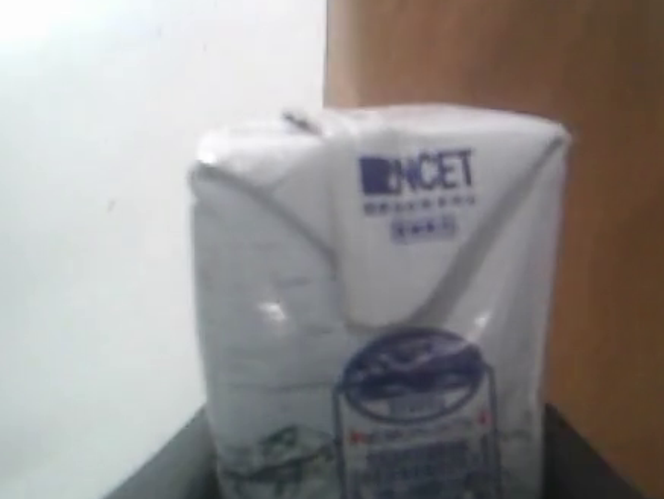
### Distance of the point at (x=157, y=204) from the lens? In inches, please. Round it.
19 in

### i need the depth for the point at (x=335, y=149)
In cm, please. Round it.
8 cm

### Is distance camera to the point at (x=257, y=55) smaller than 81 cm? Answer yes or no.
yes

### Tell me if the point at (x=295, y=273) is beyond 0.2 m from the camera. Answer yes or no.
no

